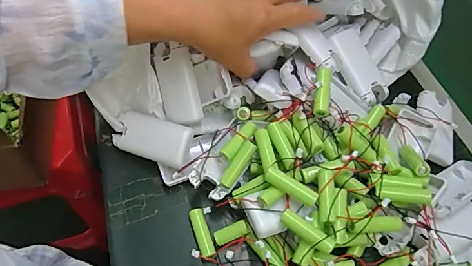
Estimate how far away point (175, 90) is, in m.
0.404
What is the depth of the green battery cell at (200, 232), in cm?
36.8
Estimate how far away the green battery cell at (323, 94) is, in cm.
36.6
